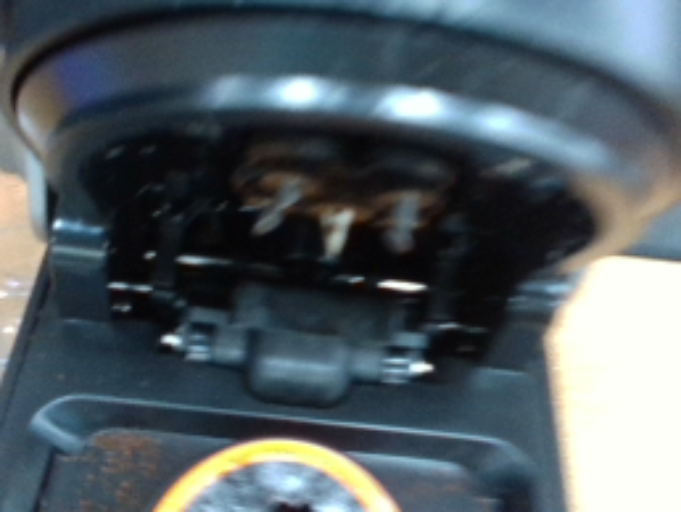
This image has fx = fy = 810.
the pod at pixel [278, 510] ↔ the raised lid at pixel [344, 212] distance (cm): 6.2
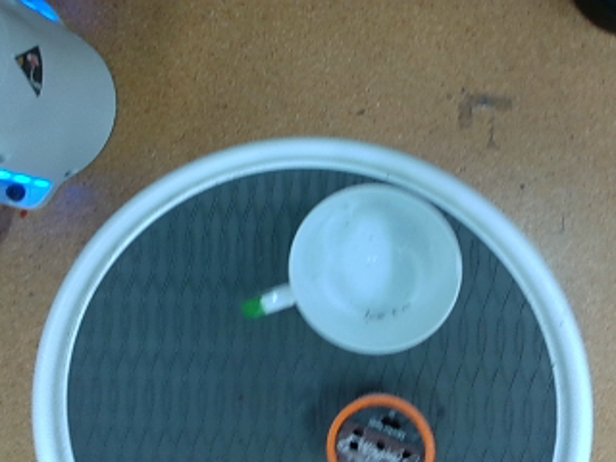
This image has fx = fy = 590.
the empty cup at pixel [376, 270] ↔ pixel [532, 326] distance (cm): 9.0
